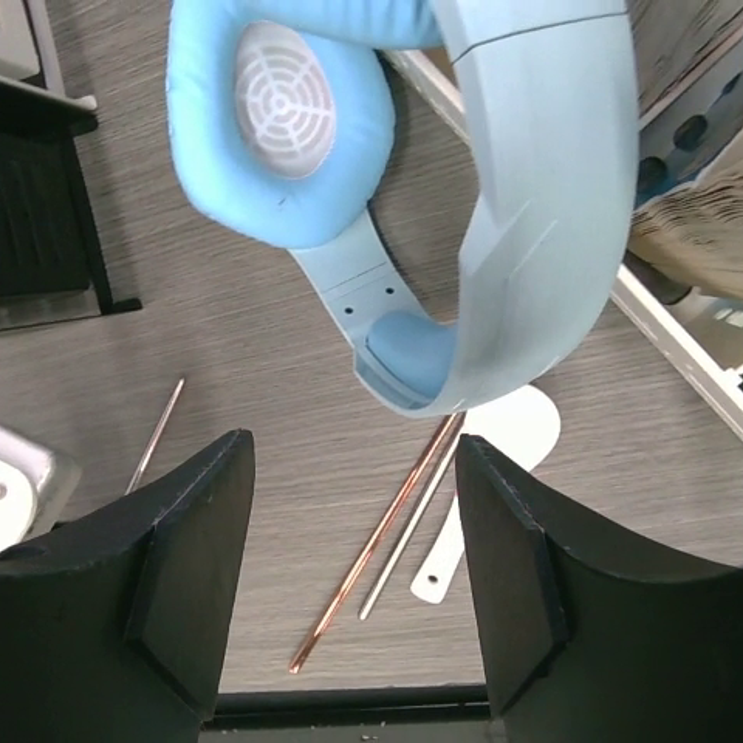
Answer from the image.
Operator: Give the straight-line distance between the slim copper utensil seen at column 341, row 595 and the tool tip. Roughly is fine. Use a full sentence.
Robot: The distance separating the slim copper utensil seen at column 341, row 595 from the fingertips is 9 inches.
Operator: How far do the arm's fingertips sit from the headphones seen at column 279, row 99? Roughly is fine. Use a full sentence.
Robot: The straight-line distance between the gripper tips and the headphones is 7 inches.
